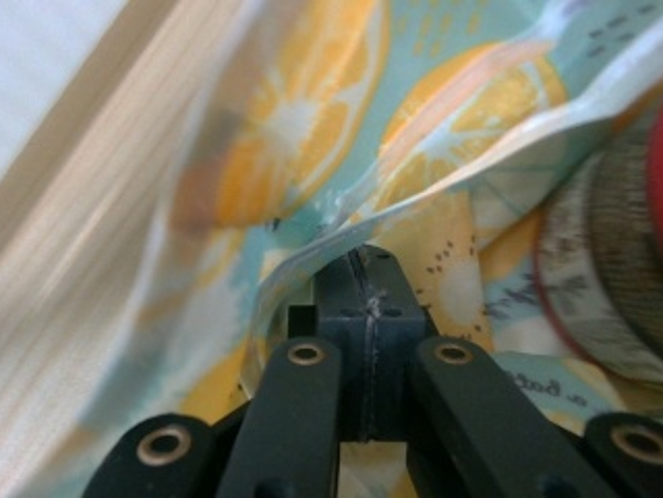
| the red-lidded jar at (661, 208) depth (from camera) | 7 centimetres |
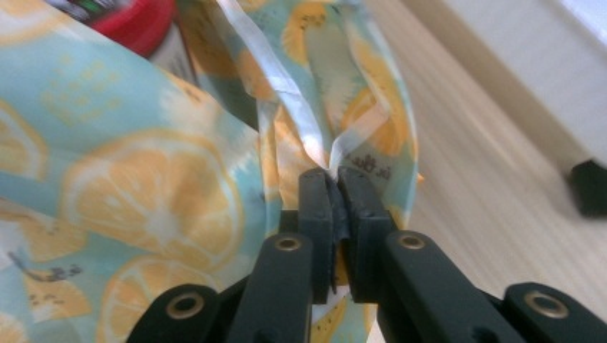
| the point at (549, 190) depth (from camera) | 18 centimetres |
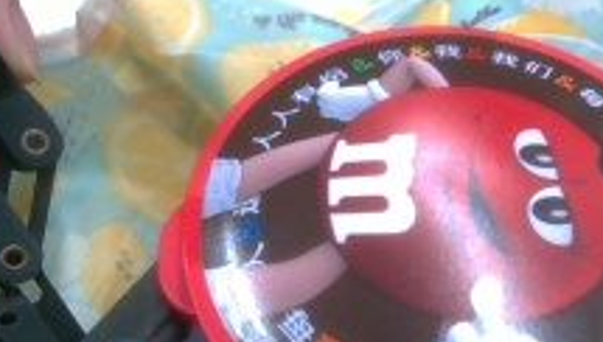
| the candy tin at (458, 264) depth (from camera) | 6 centimetres |
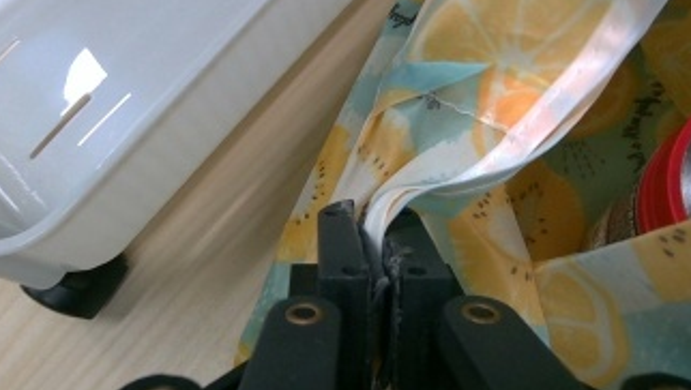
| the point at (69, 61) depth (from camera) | 22 centimetres |
